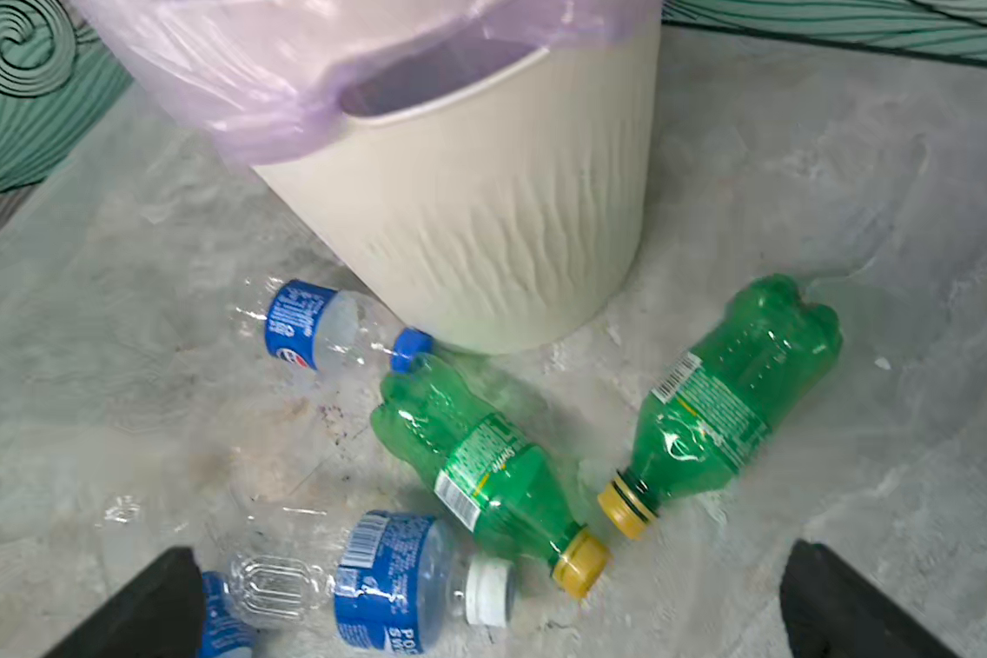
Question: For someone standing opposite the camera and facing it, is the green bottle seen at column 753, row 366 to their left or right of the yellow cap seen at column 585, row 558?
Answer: left

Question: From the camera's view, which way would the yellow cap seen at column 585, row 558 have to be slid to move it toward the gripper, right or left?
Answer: left

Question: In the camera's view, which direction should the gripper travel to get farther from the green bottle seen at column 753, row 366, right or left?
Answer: left

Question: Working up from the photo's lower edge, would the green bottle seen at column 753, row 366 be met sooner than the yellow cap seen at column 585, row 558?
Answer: no

